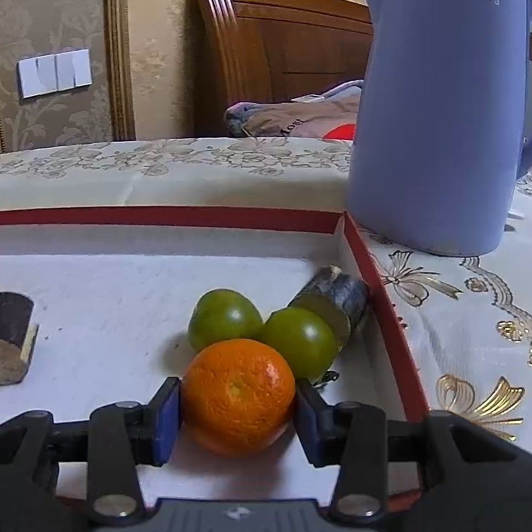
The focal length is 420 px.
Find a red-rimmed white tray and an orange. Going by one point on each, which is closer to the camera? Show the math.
Red-rimmed white tray: pixel (114, 281), depth ≈ 25.2 cm
Orange: pixel (237, 388), depth ≈ 12.5 cm
Comparison: 12.5 < 25.2
Answer: orange
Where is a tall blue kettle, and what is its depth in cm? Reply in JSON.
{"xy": [441, 152], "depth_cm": 26.3}
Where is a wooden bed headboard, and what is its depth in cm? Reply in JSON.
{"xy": [271, 42], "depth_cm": 112.5}
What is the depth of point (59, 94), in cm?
82.9
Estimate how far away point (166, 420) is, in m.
0.105
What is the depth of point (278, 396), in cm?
12.7
